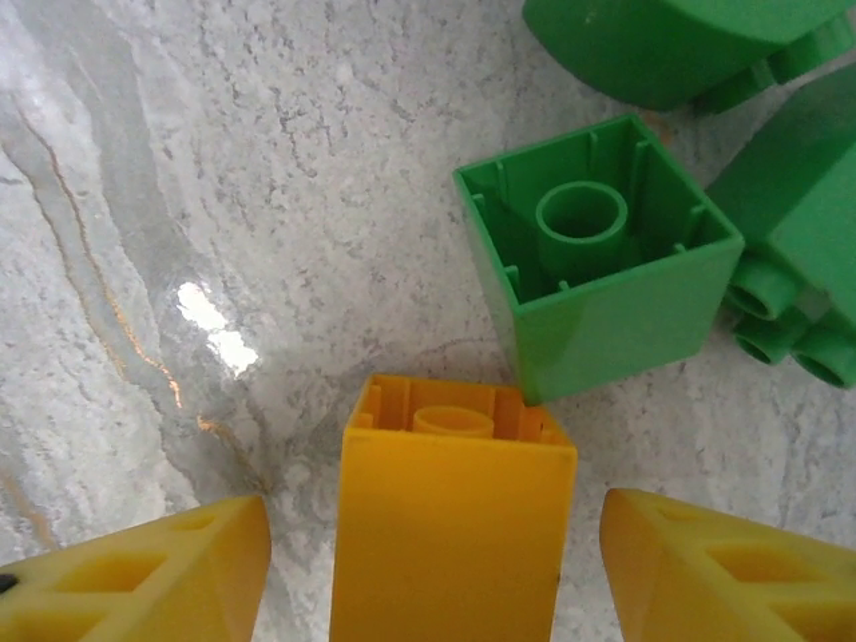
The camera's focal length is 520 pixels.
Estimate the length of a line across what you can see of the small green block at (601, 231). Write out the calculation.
True size ~ 4.0 cm
Edges: (571, 134), (645, 367)
Size in pixels = sqrt((645 - 571)**2 + (367 - 134)**2) = 244 px
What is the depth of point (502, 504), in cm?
7.1
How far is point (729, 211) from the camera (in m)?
0.079
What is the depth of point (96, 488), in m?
0.102
